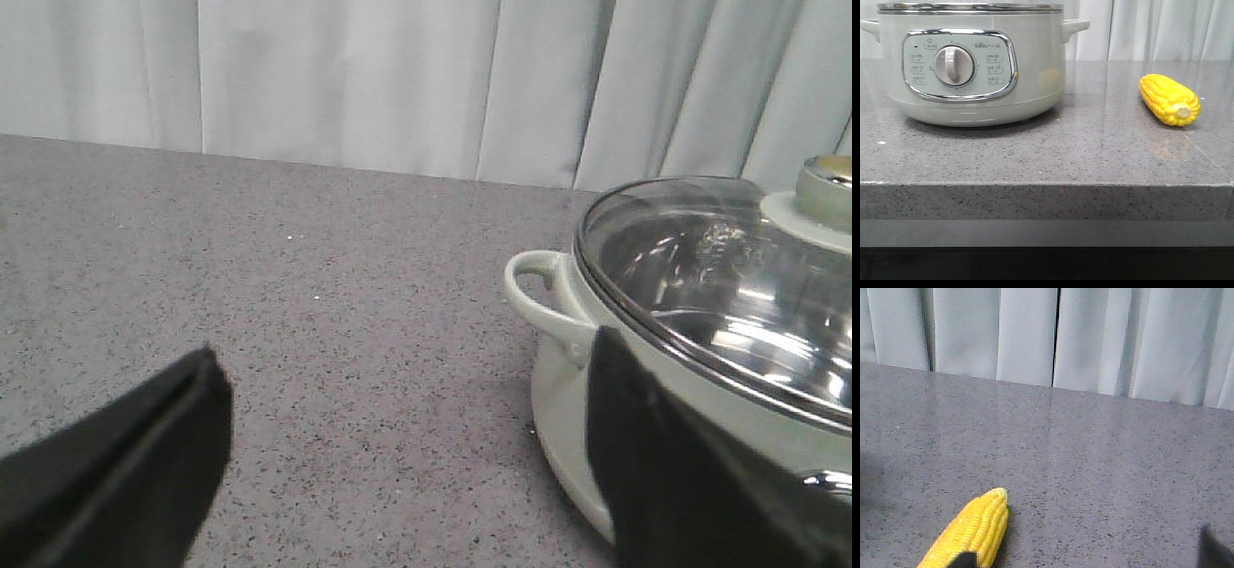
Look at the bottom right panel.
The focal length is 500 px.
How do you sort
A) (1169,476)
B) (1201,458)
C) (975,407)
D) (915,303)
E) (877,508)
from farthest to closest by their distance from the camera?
(915,303) → (975,407) → (1201,458) → (1169,476) → (877,508)

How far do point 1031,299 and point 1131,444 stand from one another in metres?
0.27

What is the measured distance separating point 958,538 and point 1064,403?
394mm

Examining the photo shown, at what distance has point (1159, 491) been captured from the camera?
0.56 meters

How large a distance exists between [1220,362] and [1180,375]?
2.43 inches

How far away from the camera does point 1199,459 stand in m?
0.63

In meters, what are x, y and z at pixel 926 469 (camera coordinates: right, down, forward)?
(-0.134, 0.047, 0.568)

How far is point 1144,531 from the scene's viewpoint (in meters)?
0.49

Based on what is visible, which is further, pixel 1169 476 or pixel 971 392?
pixel 971 392

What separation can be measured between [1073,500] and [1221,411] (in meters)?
0.36

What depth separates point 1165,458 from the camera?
62.8 centimetres

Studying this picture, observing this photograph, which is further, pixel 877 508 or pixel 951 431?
pixel 951 431

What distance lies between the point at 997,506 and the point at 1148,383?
416mm

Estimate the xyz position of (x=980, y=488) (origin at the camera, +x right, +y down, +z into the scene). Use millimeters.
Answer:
(-71, 65, 544)

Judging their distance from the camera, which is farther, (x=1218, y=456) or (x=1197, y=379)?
(x=1197, y=379)

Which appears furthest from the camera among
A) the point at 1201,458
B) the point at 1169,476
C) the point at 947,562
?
the point at 1201,458

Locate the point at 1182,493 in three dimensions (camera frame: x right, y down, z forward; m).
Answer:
(0.154, 0.074, 0.558)

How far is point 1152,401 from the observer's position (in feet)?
2.61

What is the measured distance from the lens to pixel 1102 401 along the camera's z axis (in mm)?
780

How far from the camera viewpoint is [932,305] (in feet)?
2.59

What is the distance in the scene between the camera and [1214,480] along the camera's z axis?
0.59m

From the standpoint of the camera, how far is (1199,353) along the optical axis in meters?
0.75

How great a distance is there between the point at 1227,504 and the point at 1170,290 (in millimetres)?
327
